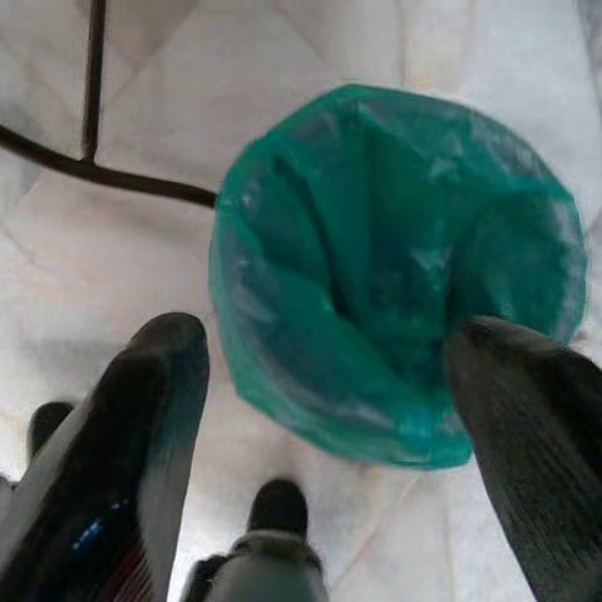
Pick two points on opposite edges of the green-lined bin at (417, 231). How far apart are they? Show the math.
Real span ≈ 29.7 cm
Edge pixels: (264, 413), (506, 127)
Span in the image = √((506 − 264)² + (413 − 127)²) = 375 px
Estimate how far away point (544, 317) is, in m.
0.38
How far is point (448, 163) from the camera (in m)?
0.40
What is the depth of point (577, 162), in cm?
68.2
